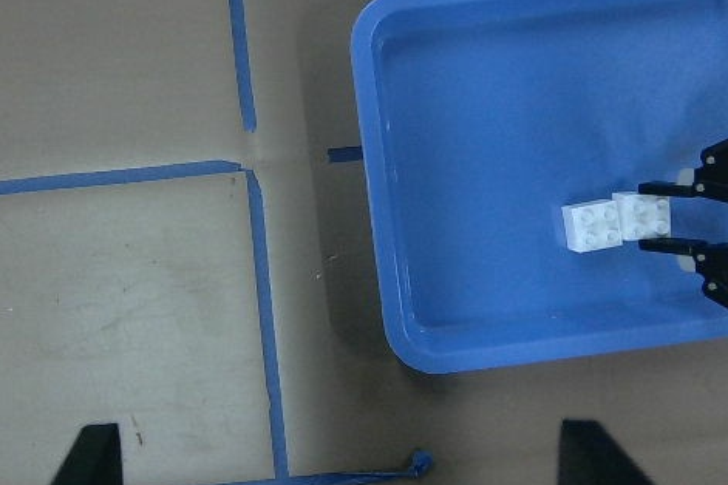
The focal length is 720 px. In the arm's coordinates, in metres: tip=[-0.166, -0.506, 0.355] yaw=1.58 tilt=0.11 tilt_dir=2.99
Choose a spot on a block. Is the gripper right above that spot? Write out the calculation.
Block: at (591, 223)
Going straight down, the gripper lands at: (301, 249)
Gap right in the image: about 0.204 m
Gap up in the image: about 0.016 m
Image right, in the arm's axes = (cos(yaw), sin(yaw)) = (cos(1.58), sin(1.58)) = (-0.009, 1.000)
Image up, in the arm's axes = (-sin(yaw), cos(yaw)) = (-1.000, -0.009)
Move = gap right * image right + gap up * image up = 0.204 * (-0.009, 1.000) + 0.016 * (-1.000, -0.009) = (-0.018, 0.204) m
Goal = tip + move = (-0.166, -0.506) + (-0.018, 0.204) = (-0.184, -0.302) m
Length of the move = sqrt((-0.018)^2 + 0.204^2) = 0.205 m
Lined up (within 0.02 m)? 0.205 >= 0.02, so no
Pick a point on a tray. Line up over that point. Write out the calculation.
Tray: at (523, 96)
Going straight down, the gripper lands at: (301, 249)
Gap right in the image: about 0.164 m
Gap up in the image: about 0.108 m
Image right, in the arm's axes = (cos(yaw), sin(yaw)) = (cos(1.58), sin(1.58)) = (-0.009, 1.000)
Image up, in the arm's axes = (-sin(yaw), cos(yaw)) = (-1.000, -0.009)
Move = gap right * image right + gap up * image up = 0.164 * (-0.009, 1.000) + 0.108 * (-1.000, -0.009) = (-0.109, 0.163) m
Goal = tip + move = (-0.166, -0.506) + (-0.109, 0.163) = (-0.275, -0.343) m
Length of the move = sqrt((-0.109)^2 + 0.163^2) = 0.196 m
Already lined up (within 0.02 m)? 0.196 >= 0.02, so no
